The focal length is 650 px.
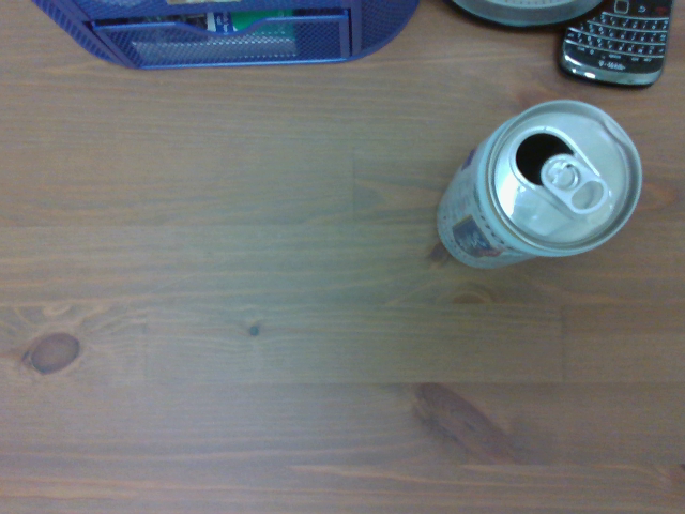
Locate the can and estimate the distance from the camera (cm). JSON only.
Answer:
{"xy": [557, 182], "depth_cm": 22.8}

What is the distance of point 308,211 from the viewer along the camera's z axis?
1.246 ft

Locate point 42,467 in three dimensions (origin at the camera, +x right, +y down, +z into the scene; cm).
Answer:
(-17.3, 12.4, 37.5)

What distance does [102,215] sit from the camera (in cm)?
38.0

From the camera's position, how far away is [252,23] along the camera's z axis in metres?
0.337

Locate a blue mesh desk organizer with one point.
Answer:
(230,32)

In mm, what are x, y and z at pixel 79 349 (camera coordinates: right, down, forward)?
(-152, 57, 378)

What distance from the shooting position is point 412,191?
14.95 inches

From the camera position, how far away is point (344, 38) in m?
0.355

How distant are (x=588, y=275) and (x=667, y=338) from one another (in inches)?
2.25

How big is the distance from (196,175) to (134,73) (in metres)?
0.070

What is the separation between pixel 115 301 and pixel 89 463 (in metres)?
0.093

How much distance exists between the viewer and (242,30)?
1.114 ft

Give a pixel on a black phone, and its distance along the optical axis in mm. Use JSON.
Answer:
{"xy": [623, 41], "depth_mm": 368}

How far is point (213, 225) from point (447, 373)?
16.1 cm

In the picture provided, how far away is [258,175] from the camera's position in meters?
0.381

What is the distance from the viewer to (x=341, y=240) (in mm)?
379
